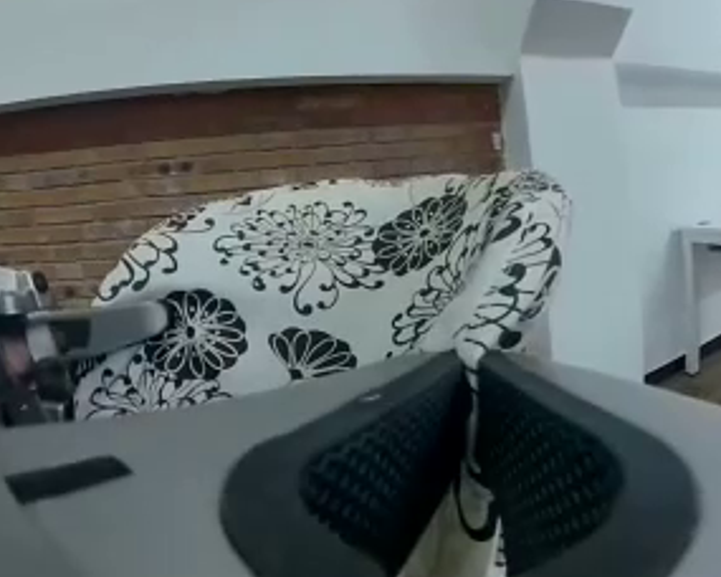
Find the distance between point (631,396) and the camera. Estimated at 8.2 centimeters.
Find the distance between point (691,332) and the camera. Estimated at 147.7 centimeters.
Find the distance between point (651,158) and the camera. Estimated at 132.6 centimeters.
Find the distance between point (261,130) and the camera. Estimated at 120.4 centimeters.
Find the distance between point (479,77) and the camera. Estimated at 110.8 centimeters.
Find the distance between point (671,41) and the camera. Estimated at 105.8 centimeters.
